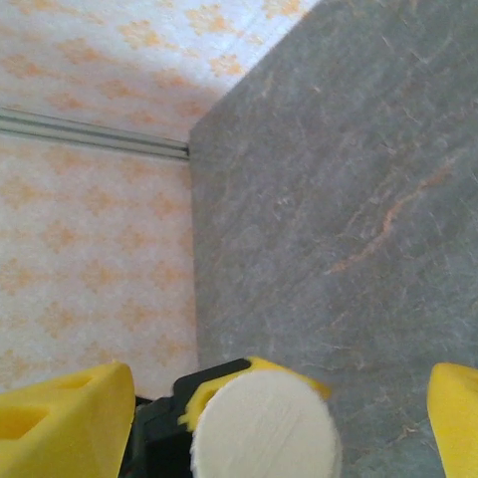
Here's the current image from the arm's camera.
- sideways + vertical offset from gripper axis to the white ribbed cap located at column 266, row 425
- Left by 0.2 inches; down by 1.0 inches.
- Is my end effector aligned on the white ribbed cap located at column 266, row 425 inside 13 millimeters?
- No.
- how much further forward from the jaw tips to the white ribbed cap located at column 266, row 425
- 0.3 inches.
